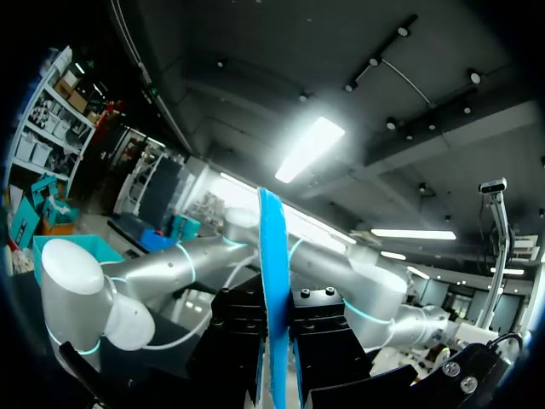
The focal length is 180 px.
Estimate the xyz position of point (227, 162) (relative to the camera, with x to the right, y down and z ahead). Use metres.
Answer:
(-1.393, -1.312, 4.800)

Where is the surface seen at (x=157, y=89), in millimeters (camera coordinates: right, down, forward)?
(-2386, -2379, 2392)

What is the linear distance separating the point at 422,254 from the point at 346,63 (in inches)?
224.21

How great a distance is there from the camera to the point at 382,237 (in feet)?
15.23

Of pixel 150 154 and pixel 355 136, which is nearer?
pixel 355 136

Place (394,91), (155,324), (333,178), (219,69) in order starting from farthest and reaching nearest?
(333,178) > (219,69) > (394,91) > (155,324)

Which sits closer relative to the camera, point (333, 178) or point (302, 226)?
point (333, 178)

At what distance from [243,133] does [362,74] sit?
284.3cm

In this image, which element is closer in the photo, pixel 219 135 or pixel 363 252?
pixel 219 135

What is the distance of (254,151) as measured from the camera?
414.6cm

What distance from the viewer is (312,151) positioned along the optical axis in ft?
7.52

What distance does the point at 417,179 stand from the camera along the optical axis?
2.38 meters

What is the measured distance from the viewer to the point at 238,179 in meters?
4.97

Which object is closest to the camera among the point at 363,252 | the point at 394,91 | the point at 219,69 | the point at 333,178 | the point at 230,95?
the point at 394,91

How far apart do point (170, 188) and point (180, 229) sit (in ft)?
1.65

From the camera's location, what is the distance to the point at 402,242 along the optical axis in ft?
14.13

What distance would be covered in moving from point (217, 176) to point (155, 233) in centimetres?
389.0

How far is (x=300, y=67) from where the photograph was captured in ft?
5.49

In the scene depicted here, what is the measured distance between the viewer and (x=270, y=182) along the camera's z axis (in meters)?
4.90

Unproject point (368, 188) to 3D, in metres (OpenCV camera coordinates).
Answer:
(1.810, -0.408, 3.263)

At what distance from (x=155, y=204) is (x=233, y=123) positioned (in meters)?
2.58

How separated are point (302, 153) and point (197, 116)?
121.12 inches

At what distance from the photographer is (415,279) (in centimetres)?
447.6
